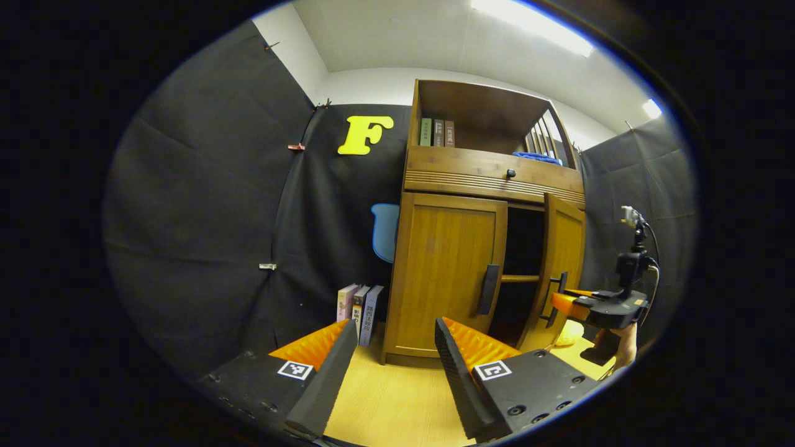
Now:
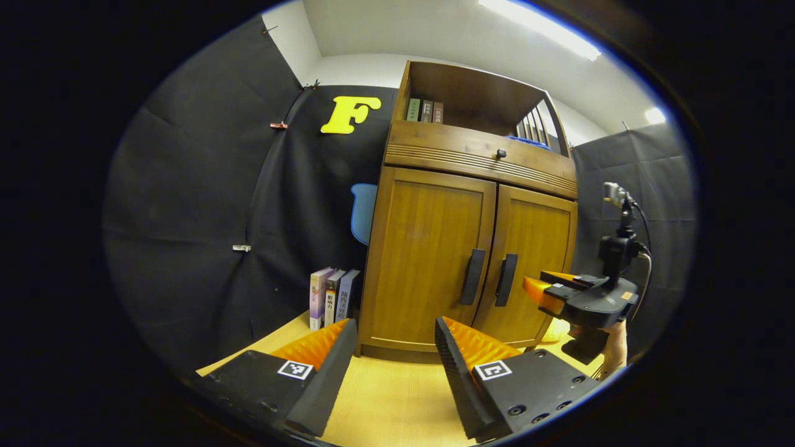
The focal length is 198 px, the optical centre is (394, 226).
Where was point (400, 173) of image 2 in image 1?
[419, 198]
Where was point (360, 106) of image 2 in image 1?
[374, 126]
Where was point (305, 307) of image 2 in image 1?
[331, 321]
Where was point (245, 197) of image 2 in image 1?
[269, 217]
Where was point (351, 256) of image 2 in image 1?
[374, 273]
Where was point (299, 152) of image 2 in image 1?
[318, 173]
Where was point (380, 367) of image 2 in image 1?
[403, 373]
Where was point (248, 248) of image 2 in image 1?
[274, 267]
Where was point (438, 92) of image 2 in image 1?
[448, 109]
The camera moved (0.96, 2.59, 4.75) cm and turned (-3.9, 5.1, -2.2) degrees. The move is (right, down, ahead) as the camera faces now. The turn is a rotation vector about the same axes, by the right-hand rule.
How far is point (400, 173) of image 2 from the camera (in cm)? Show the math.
In image 1: (419, 198)
Lens distortion: too large to triangulate
Estimated depth ≈ 44.8 cm
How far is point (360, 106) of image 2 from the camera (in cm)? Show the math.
In image 1: (374, 126)
Lens distortion: too large to triangulate
Estimated depth ≈ 90.2 cm
